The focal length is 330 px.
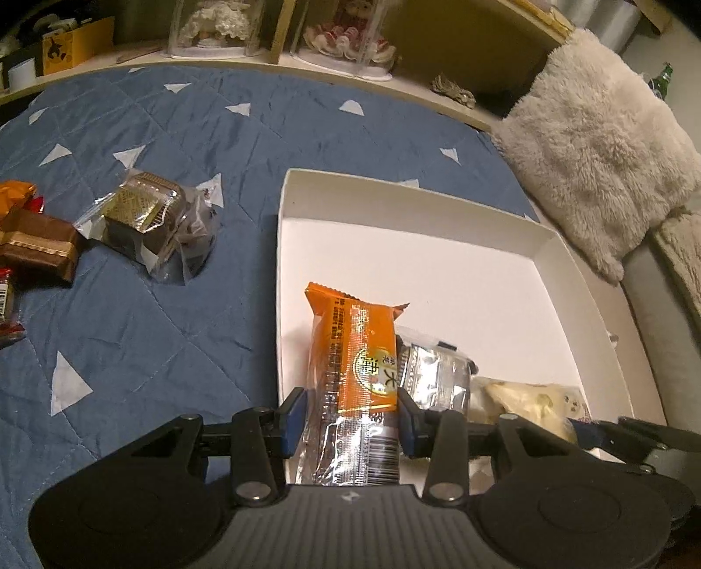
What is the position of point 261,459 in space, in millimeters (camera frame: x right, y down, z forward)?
(-22, 34, 74)

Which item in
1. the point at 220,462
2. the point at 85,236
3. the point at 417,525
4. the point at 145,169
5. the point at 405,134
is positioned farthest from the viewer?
the point at 405,134

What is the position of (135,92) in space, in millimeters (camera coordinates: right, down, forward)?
(-279, -298, 279)

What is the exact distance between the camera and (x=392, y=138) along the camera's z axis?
382mm

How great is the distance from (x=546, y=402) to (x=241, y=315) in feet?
0.716

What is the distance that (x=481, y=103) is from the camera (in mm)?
625

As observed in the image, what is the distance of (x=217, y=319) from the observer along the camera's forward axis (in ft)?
0.694

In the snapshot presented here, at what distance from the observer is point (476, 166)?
1.370 feet

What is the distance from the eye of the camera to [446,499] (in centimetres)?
5.7

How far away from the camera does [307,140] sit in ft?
1.071

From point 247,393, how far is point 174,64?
516 mm

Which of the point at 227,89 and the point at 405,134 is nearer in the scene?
the point at 227,89

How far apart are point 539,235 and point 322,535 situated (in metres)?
0.393

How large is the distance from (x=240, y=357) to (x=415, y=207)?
0.201m

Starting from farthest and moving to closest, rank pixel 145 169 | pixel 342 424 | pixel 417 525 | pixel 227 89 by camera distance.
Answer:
pixel 227 89
pixel 145 169
pixel 342 424
pixel 417 525

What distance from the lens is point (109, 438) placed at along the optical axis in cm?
14.5

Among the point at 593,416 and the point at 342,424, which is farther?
the point at 593,416

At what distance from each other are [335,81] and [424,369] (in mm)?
493

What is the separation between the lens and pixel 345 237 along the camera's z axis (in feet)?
0.920

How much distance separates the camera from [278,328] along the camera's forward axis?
0.531 feet

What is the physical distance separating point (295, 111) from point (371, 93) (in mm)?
166

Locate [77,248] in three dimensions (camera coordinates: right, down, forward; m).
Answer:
(-0.207, -0.054, 0.180)

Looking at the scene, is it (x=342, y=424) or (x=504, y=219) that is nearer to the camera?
(x=342, y=424)
